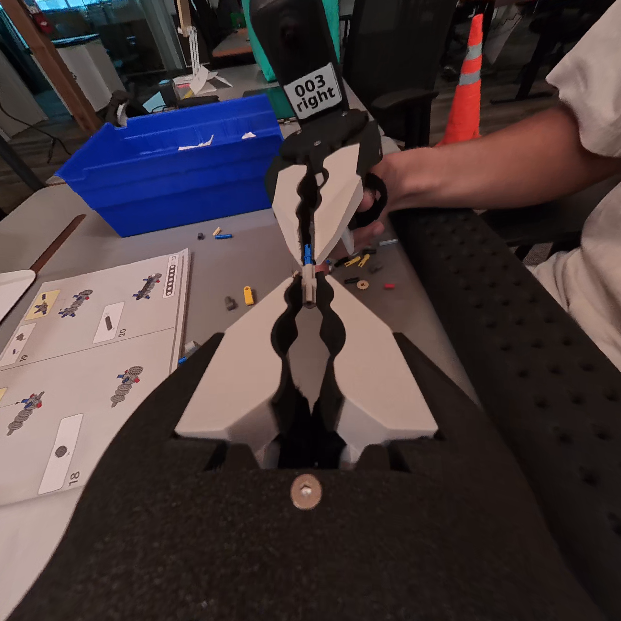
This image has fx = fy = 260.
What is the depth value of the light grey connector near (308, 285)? 13.5 centimetres
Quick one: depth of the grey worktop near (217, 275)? 32.4 centimetres
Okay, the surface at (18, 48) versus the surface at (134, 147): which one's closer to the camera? the surface at (134, 147)
